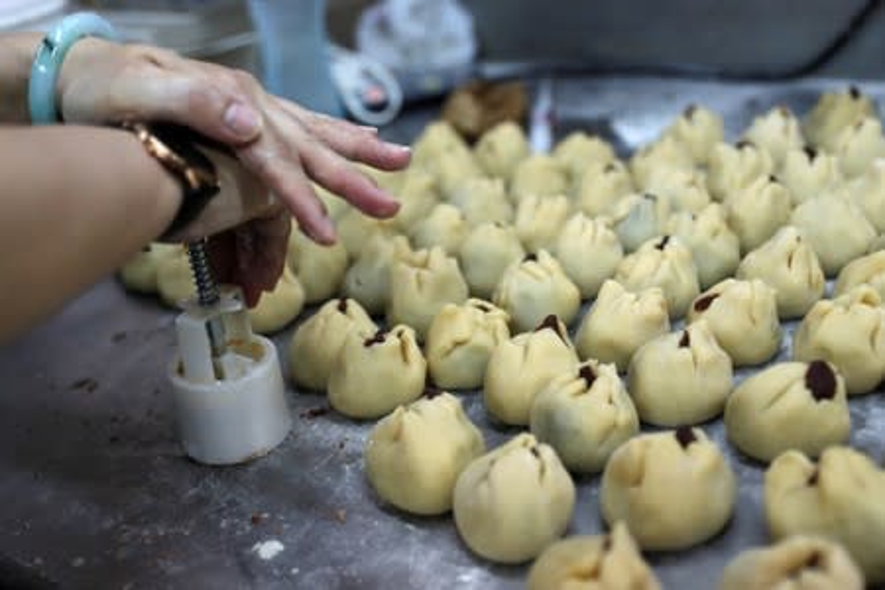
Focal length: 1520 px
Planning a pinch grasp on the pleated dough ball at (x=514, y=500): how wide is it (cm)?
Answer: Around 5.0 cm
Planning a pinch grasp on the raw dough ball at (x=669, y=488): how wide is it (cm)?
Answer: Around 5.1 cm
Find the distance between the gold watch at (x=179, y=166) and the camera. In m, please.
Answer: Around 0.640 m
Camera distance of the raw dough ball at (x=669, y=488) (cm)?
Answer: Around 65.1 cm
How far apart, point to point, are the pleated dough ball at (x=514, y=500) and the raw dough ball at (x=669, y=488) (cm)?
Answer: Around 6.7 cm
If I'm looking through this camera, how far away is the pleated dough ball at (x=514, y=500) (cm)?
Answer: Around 65.3 cm
